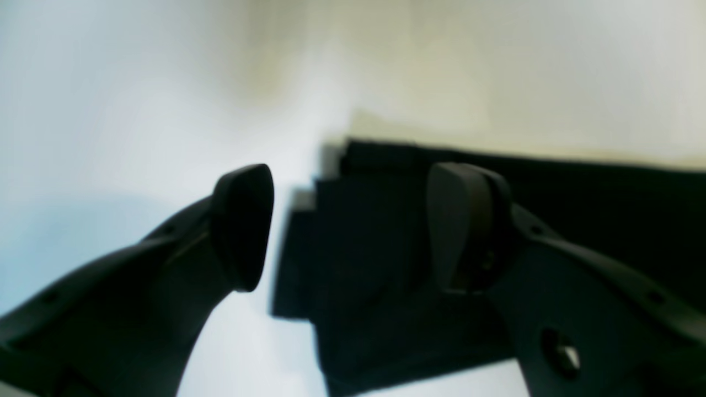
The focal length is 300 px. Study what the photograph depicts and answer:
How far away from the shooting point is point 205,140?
167 millimetres

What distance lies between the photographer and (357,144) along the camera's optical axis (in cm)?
17.8

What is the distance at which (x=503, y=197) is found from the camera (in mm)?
81

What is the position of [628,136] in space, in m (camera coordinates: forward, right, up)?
(0.212, 0.194, 0.047)

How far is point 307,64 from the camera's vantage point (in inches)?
7.10

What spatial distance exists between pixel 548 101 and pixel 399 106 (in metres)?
0.107

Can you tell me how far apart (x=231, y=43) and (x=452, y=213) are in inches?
6.48

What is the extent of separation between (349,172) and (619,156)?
0.634 feet

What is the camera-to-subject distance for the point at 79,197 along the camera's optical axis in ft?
0.508

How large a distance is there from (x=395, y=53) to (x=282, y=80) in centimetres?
7.3

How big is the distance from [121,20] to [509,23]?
0.241 meters

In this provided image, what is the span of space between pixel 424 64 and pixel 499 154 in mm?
75

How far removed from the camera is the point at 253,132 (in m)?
0.172

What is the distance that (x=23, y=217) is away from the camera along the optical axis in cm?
15.0

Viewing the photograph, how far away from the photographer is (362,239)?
17.1cm

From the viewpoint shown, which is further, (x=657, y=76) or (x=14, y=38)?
(x=657, y=76)

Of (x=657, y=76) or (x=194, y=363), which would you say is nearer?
(x=194, y=363)

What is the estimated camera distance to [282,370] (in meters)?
0.163

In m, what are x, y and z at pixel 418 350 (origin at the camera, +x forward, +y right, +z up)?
(0.171, 0.034, -0.086)

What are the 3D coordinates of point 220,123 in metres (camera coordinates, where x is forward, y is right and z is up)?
(0.169, -0.079, 0.044)
